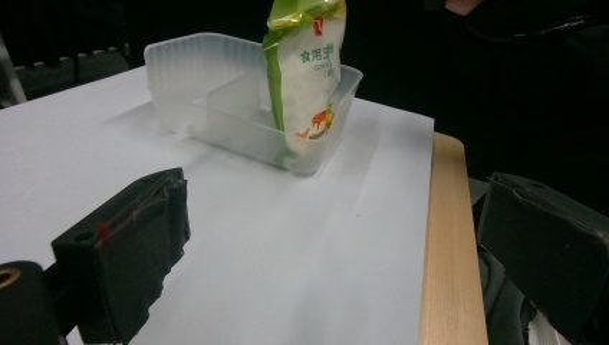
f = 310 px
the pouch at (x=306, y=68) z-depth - 0.311 meters
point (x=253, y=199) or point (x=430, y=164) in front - Point (x=253, y=199)
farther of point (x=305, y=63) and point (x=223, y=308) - Point (x=305, y=63)
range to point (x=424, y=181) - 0.373 meters
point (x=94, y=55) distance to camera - 2.205 meters
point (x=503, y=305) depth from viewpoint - 0.299 meters
